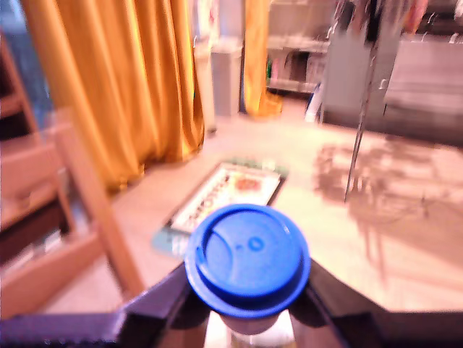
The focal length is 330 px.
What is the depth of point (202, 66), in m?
2.07
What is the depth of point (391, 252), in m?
1.35
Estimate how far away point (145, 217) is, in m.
1.61
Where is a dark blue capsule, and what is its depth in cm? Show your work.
Location: (248, 265)
Edge pixels: (204, 218), (290, 305)
Size in the image = √((290 - 204)² + (305 - 218)²) = 122 px
Real size ≈ 3.5 cm
Distance = focal length × real size / size in the image = 330 × 3.5 / 122 = 9.5 cm
